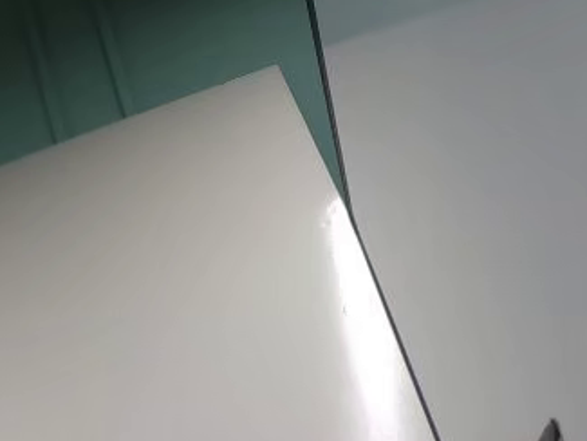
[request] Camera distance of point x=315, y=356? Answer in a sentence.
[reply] Point x=315, y=356 sits 1.706 meters from the camera.
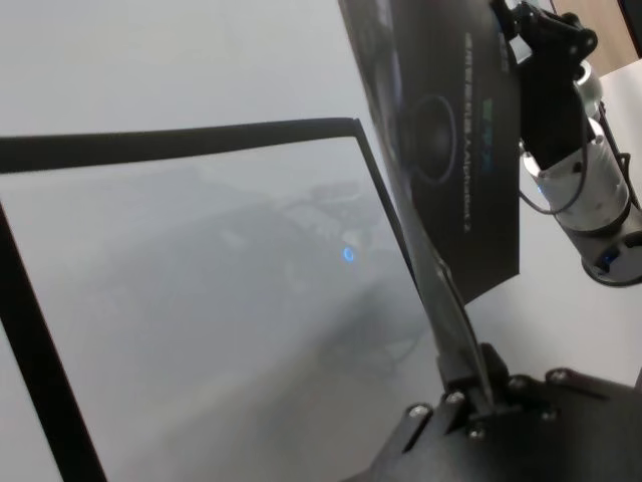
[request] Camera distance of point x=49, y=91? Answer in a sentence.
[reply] Point x=49, y=91 sits 0.282 meters from the camera.
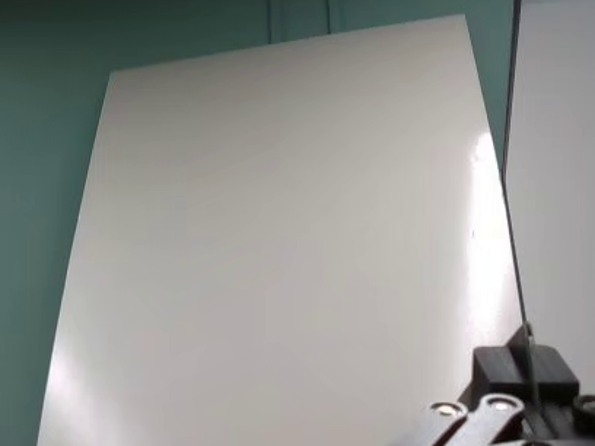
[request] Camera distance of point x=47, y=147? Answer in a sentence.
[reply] Point x=47, y=147 sits 2.290 meters from the camera.
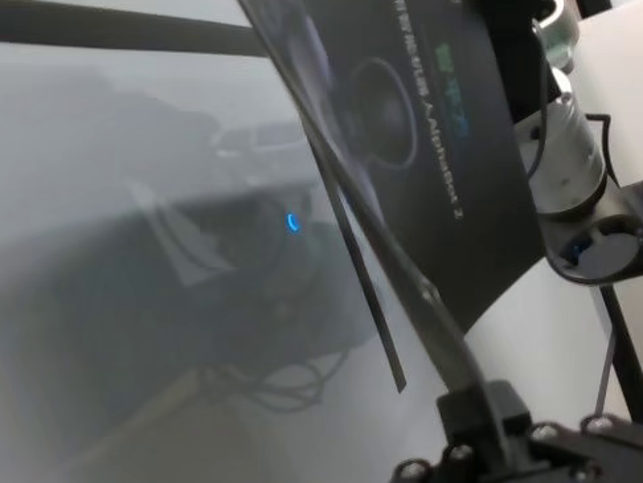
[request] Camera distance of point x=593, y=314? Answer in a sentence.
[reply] Point x=593, y=314 sits 1.304 meters from the camera.
